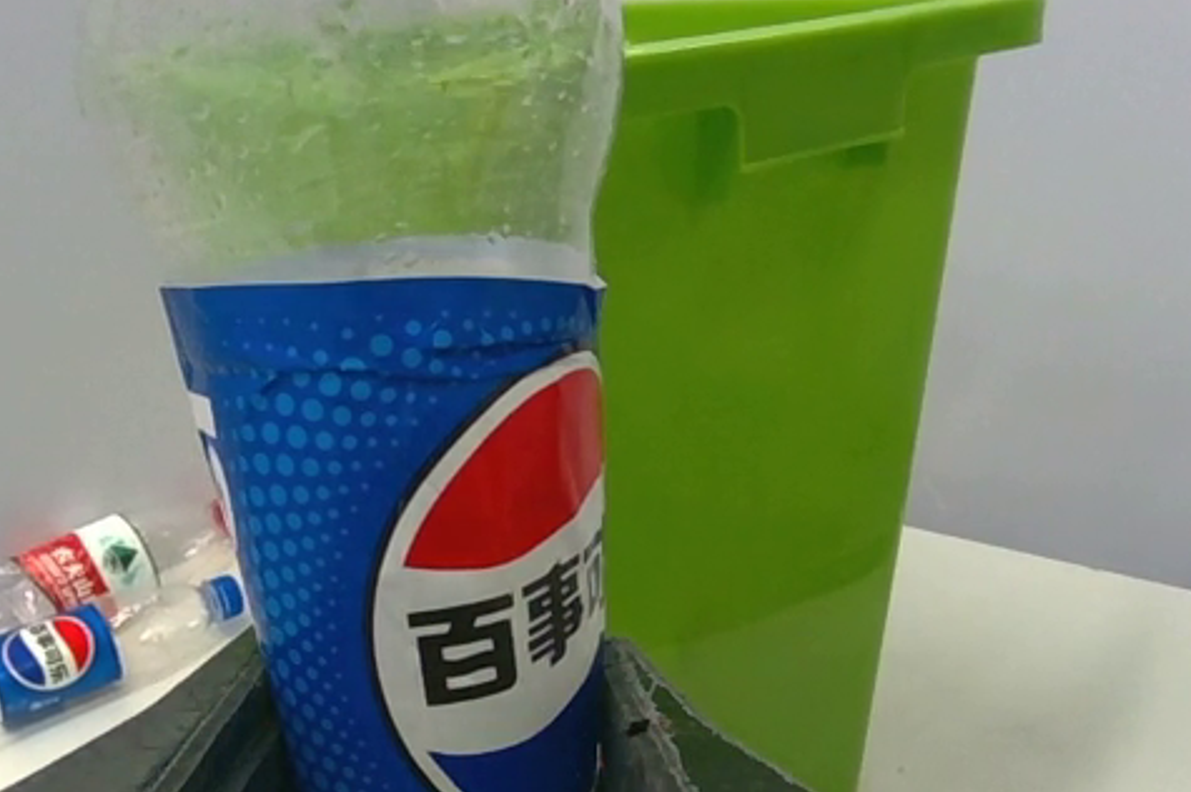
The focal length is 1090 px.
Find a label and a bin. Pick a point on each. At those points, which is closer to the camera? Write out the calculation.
Label: at (51, 660), depth ≈ 67.0 cm
Bin: at (776, 204), depth ≈ 35.1 cm
Comparison: 35.1 < 67.0
Closer to the camera: bin
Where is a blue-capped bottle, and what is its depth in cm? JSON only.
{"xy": [347, 71], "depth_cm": 9.1}
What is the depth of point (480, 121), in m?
0.095
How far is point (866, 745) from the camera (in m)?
0.548
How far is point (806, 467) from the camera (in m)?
0.424
